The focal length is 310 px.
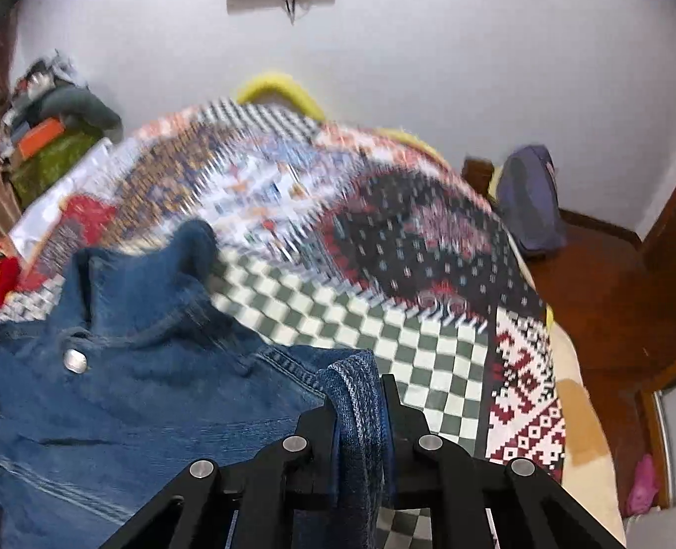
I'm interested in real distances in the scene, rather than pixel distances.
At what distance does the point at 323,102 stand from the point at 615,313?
5.014 feet

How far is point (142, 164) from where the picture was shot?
427mm

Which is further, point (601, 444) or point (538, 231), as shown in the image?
point (538, 231)

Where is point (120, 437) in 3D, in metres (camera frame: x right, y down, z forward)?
(-0.153, 0.106, 0.148)

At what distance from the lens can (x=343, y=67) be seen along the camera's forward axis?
100.0 cm

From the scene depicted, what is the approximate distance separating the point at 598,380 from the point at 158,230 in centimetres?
122.9

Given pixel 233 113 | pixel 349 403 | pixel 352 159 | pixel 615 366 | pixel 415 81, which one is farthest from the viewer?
pixel 415 81

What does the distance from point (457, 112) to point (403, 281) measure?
1.135m

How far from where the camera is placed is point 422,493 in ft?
0.187

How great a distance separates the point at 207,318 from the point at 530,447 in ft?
0.764

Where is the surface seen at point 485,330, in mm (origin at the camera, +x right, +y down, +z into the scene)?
(122, 45, 229)

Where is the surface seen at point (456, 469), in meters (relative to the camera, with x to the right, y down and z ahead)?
(0.028, 0.047, 0.059)

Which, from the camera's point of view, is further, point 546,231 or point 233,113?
point 546,231

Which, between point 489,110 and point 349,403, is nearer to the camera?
point 349,403

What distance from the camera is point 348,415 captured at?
0.088 m

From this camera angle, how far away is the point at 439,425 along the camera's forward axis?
17.9cm

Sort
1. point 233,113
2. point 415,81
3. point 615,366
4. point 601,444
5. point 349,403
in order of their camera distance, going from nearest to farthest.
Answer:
point 349,403, point 601,444, point 233,113, point 615,366, point 415,81

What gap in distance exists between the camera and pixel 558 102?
894 mm

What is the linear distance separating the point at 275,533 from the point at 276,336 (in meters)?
0.184

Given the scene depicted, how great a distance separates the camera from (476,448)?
16.4 cm

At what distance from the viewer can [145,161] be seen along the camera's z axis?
43.1 cm

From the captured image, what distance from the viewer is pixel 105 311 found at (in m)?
0.194

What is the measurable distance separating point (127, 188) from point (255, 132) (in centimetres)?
23.6
